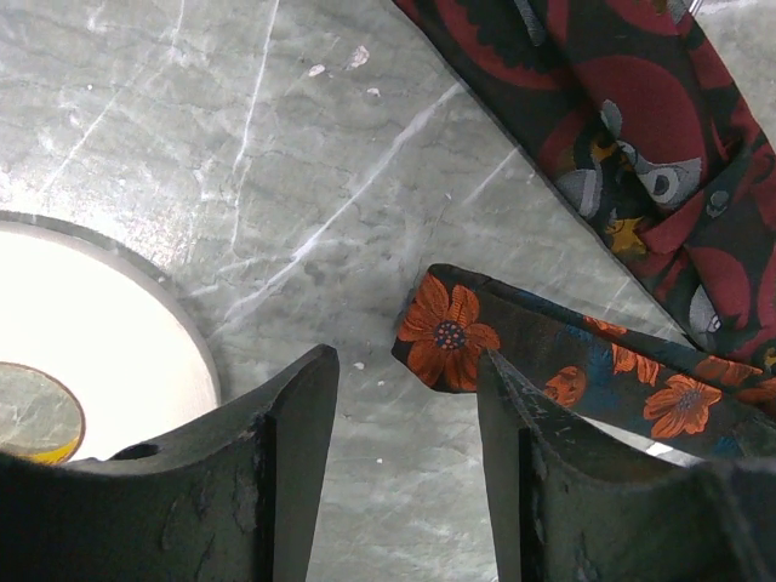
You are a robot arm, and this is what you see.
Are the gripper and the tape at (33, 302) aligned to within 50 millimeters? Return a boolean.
False
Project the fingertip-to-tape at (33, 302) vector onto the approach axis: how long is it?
10 millimeters.
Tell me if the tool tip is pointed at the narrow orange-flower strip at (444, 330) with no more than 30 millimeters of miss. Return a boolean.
True
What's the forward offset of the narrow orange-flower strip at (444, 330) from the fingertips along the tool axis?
14 millimeters.
